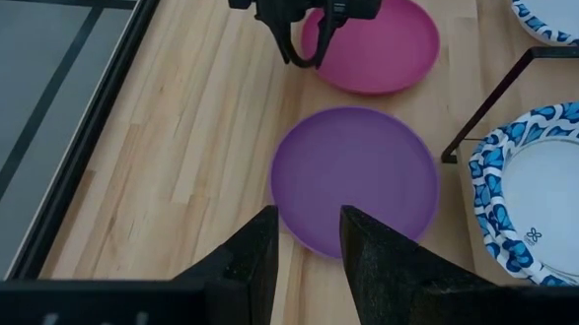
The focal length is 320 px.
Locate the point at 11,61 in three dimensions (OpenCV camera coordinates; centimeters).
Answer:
(-153.7, -55.9, 173.5)

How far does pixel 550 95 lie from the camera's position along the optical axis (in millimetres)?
439

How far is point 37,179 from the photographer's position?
140.6cm

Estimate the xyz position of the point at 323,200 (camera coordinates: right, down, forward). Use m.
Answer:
(0.040, 0.046, 0.386)

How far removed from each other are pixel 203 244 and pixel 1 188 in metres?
1.566

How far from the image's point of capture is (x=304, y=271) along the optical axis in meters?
0.358

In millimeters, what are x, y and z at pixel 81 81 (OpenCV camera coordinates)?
(-1089, -426, 1648)

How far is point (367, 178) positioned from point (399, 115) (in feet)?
0.353

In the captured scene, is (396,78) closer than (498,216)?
No

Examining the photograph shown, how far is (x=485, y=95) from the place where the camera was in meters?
0.444

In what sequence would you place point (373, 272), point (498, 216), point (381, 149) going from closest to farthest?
point (373, 272) < point (498, 216) < point (381, 149)

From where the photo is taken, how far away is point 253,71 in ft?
1.580

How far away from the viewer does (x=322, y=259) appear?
36.3 centimetres

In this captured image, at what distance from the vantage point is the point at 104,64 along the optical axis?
5.550 ft

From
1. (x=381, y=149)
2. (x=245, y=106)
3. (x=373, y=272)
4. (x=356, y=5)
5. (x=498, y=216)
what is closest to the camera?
(x=373, y=272)

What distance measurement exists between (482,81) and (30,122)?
1906 millimetres

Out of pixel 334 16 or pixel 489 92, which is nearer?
pixel 334 16

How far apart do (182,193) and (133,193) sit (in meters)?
0.066

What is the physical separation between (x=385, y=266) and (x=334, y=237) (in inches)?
12.00

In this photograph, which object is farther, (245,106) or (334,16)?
(245,106)

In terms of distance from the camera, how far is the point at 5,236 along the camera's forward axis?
1.296 meters

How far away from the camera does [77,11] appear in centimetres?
188.3

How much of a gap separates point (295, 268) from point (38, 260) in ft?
1.002
